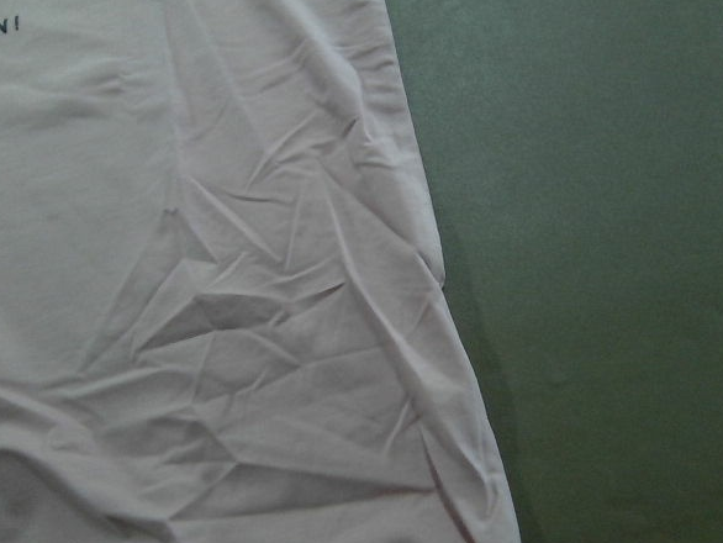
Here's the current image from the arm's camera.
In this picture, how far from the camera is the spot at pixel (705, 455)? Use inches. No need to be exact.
Depth: 8 inches.

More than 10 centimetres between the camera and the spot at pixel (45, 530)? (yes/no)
yes

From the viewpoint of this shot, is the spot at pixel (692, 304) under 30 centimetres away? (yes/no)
yes

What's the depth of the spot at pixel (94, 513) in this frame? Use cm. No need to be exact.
Close to 21 centimetres.

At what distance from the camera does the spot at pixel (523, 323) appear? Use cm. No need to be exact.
Looks like 21 centimetres.

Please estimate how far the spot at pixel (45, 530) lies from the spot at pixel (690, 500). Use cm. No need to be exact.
Approximately 23 centimetres.

